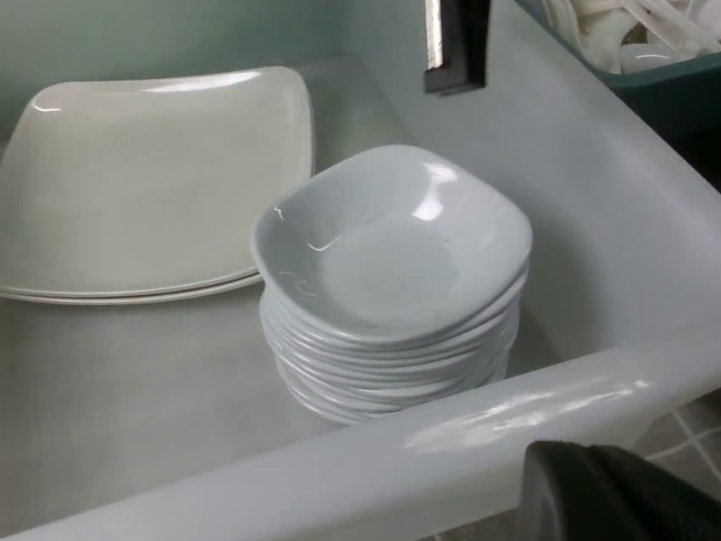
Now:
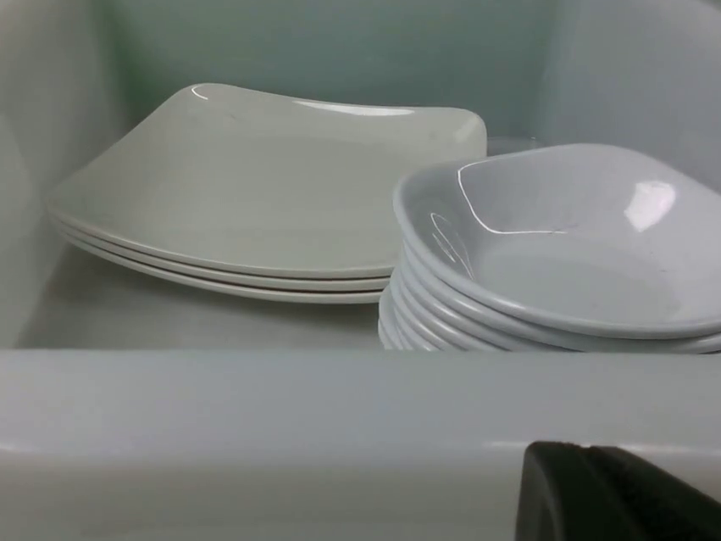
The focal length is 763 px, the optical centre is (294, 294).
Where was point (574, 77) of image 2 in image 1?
[366, 12]
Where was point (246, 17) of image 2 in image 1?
[65, 20]
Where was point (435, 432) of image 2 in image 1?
[313, 496]
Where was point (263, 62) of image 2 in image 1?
[93, 55]
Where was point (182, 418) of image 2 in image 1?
[180, 529]
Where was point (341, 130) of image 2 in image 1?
[183, 104]
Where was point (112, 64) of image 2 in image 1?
out of view
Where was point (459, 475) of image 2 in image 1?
[330, 515]
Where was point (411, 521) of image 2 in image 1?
[313, 538]
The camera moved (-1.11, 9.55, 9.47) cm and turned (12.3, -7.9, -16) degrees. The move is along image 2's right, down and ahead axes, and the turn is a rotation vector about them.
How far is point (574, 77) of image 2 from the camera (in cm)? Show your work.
Match in image 1: (366, 12)
Lens distortion: small
Corrected for the turn = (366, 12) rotated by (-12.3, 7.9, 16) degrees = (519, 224)
Parallax in y = 224 − 77 = 147 px
Pixels from centre = 224 − 294 = -70 px
Depth = (focal length × move down − pixels from centre × move ahead) / parallax = (763 × 9.55 − (-70) × 9.47) / 147 = (7286.65 − (-662.9)) / 147 = 7949.55 / 147 = 54.1 cm
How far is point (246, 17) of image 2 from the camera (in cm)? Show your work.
Match in image 1: (65, 20)
Lens distortion: small
Corrected for the turn = (65, 20) rotated by (-12.3, 7.9, 16) degrees = (239, 163)
Parallax in y = 163 − 17 = 146 px
Pixels from centre = 163 − 294 = -131 px
Depth = (focal length × move down − pixels from centre × move ahead) / parallax = (763 × 9.55 − (-131) × 9.47) / 146 = (7286.65 − (-1240.57)) / 146 = 8527.22 / 146 = 58.4 cm
